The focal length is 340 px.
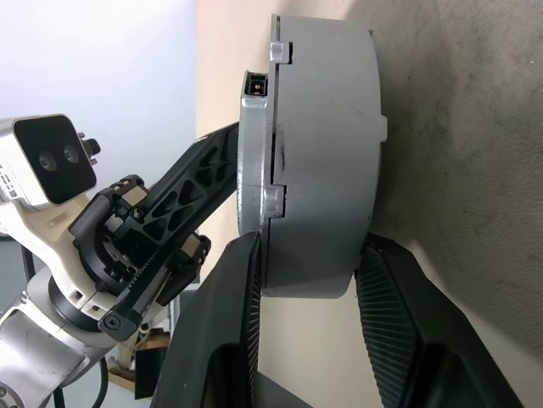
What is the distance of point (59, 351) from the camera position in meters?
0.170

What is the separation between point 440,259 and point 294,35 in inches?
2.80

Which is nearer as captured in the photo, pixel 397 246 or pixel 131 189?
pixel 397 246

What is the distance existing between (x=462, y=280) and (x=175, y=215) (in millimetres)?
107

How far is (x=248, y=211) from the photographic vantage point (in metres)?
0.088

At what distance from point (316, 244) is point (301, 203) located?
0.040ft

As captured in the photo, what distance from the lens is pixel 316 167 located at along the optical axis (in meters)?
0.078

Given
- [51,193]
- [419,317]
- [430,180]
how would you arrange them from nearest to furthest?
[419,317], [430,180], [51,193]

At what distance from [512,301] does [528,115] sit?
1.56 inches

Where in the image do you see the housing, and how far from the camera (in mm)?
(327, 153), 78 mm

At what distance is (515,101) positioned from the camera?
0.070 meters

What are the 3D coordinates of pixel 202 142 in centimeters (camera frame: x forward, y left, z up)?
(13.6, 2.7, 2.5)

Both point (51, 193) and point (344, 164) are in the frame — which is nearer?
point (344, 164)

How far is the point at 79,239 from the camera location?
0.144 m

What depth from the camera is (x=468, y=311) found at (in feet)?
0.270

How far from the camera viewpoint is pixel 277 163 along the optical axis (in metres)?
0.079

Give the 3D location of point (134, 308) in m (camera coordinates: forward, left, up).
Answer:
(0.150, 0.060, -0.047)

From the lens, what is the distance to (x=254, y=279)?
73 mm
